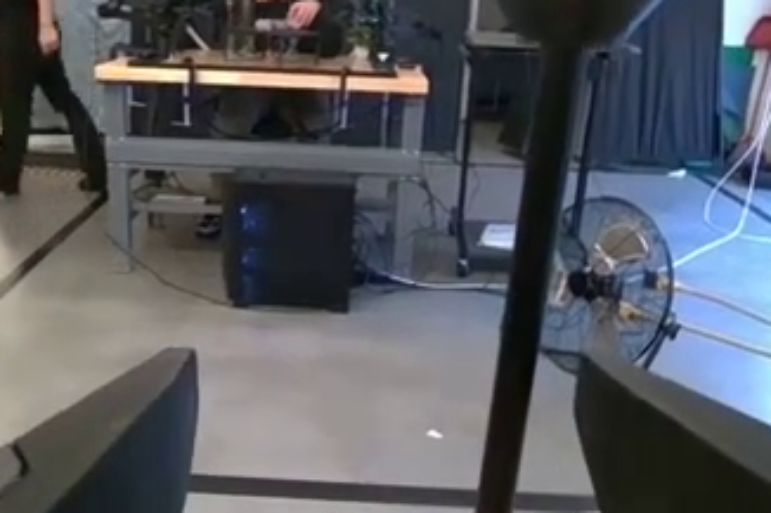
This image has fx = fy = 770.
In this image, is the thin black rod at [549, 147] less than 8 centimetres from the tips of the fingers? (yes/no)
yes
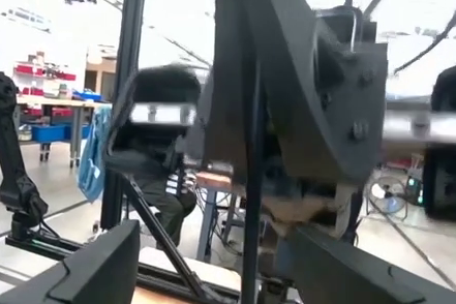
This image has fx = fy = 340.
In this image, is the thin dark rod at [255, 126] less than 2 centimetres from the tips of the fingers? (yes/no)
no
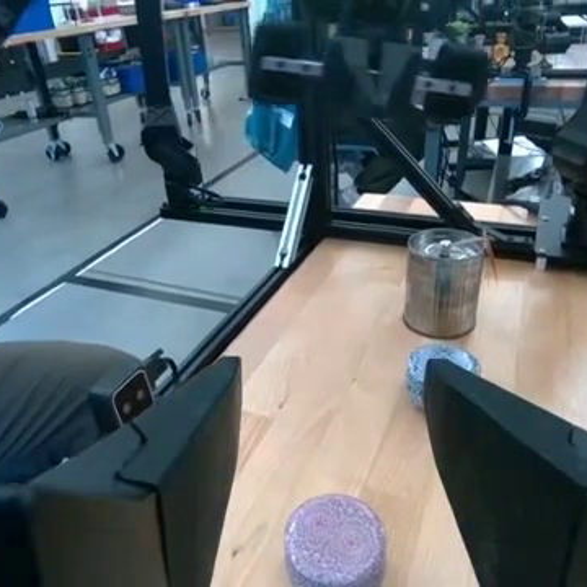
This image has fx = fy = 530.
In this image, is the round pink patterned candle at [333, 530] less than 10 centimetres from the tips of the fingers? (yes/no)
no
